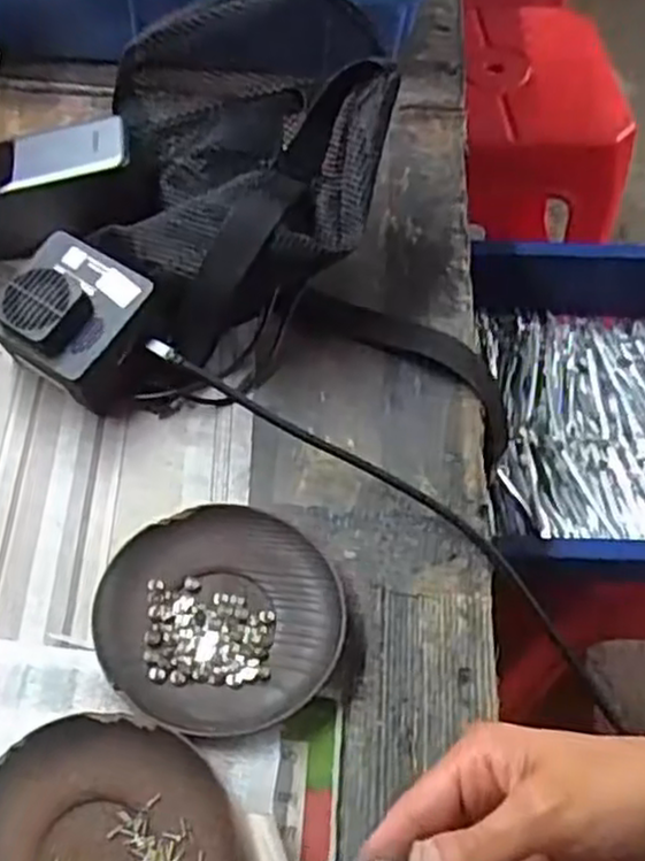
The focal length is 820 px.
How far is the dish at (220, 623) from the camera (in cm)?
39.9
